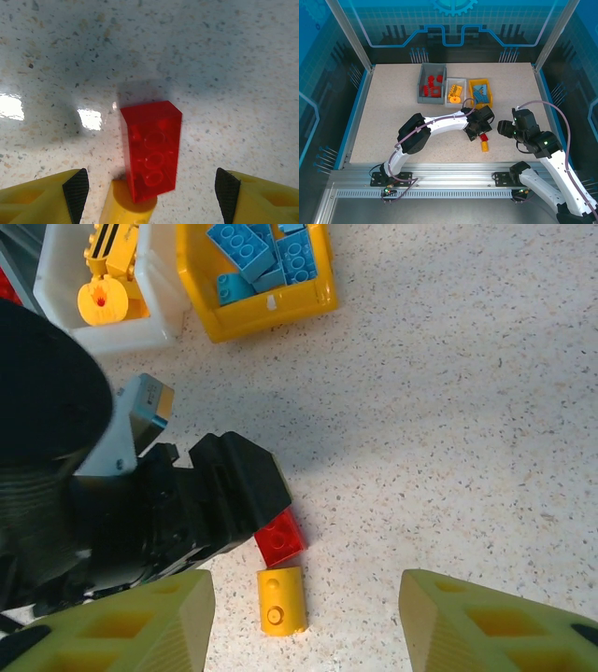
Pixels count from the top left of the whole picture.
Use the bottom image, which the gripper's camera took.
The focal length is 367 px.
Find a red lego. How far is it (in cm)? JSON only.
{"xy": [282, 538], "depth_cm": 28.3}
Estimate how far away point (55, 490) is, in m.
0.10
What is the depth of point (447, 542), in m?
0.27
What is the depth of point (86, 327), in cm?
35.5
